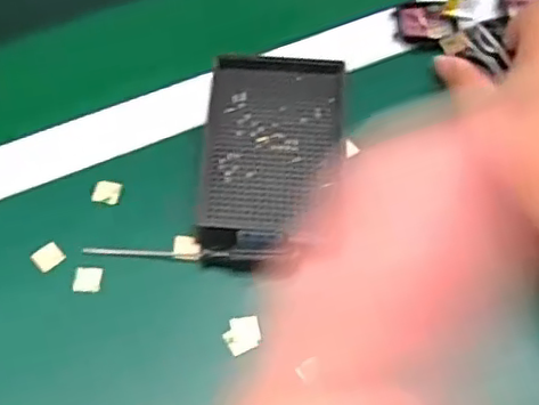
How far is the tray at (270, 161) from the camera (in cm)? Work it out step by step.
Edges: (274, 57), (254, 268)
True size ≈ 13.7 cm
Apparent size = sqrt((274 - 254)^2 + (268 - 57)^2) = 212 px
Focal length ≈ 690 px
Depth = focal length * true size / apparent size = 690 * 13.7 / 212 = 44.6 cm
